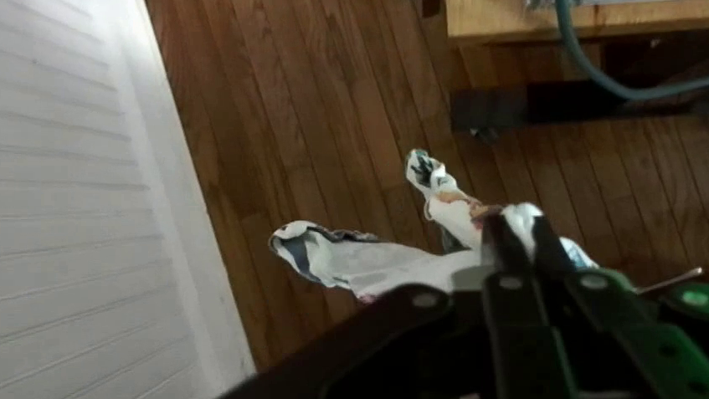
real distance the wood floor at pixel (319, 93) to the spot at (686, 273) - 81.3 centimeters.
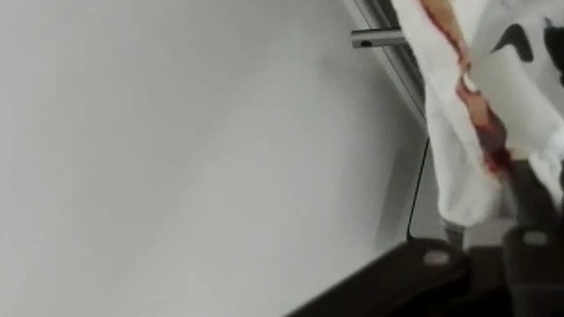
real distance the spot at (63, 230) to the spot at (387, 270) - 55.7 centimeters.
